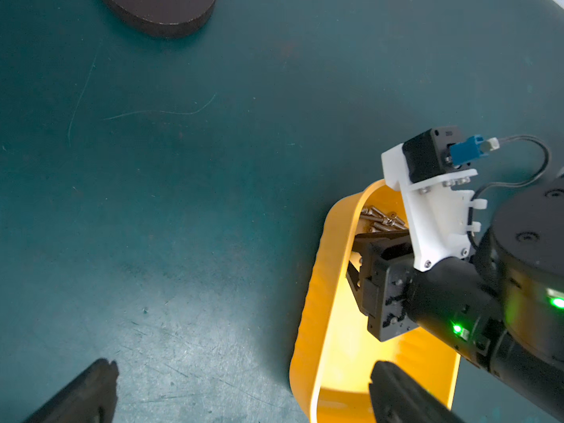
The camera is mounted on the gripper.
fingertips to the yellow storage box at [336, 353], forward component along the gripper's axis only? No need to be exact. About 142 mm
Looking at this frame, should the TCP go left to align with the yellow storage box? No
